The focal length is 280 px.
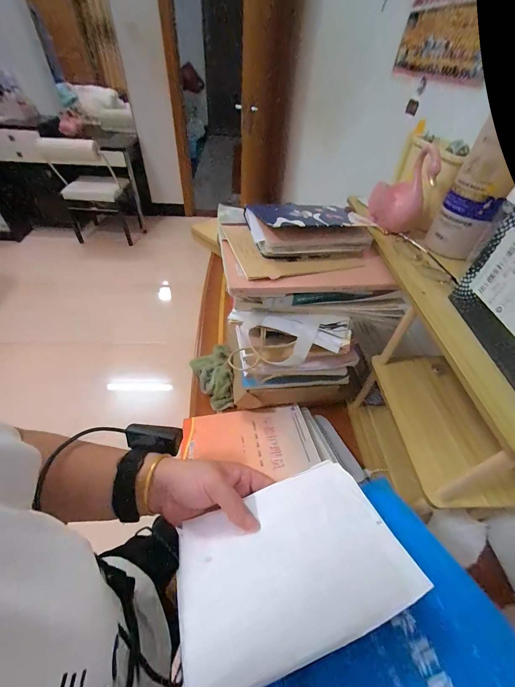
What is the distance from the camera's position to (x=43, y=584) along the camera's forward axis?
0.608 ft

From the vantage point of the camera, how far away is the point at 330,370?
19.84 inches

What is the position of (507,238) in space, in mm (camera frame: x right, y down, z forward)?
(279, -118, 310)

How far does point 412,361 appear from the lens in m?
0.510

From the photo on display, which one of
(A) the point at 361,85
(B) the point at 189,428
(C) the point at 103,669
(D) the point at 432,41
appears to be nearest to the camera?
(C) the point at 103,669

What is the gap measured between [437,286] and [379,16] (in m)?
0.865

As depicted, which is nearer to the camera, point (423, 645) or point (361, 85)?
point (423, 645)

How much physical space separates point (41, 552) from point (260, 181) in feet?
3.473

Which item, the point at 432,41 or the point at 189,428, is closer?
the point at 189,428

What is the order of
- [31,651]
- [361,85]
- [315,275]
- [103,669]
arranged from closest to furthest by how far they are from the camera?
[31,651], [103,669], [315,275], [361,85]

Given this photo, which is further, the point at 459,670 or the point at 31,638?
the point at 459,670

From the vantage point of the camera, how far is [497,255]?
0.322m

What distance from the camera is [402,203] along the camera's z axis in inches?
19.51

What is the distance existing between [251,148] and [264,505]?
2.896 feet

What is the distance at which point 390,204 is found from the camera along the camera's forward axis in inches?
19.77

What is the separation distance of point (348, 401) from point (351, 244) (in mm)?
314

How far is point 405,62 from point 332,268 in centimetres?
77.1

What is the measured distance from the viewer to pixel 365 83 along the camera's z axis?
0.897 metres

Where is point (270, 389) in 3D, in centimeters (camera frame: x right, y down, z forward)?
(2.6, 8.9, 54.0)

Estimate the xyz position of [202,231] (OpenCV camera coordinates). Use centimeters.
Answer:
(-20.2, -41.4, 102.4)

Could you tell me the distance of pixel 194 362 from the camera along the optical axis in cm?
66.8

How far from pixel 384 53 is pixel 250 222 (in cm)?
83.9

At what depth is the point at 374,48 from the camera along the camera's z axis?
2.623 feet
